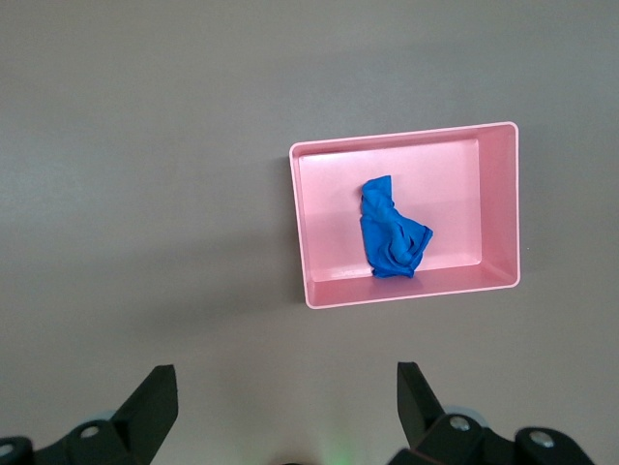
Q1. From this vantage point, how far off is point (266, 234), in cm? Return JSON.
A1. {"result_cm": 62.4}

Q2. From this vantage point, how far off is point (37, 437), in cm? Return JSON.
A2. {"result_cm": 67.6}

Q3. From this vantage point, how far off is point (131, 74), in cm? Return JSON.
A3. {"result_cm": 57.6}

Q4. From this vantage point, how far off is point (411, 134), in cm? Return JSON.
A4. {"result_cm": 51.4}

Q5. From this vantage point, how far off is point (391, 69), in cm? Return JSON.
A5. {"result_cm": 58.3}

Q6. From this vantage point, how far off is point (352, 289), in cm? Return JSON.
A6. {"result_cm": 59.5}

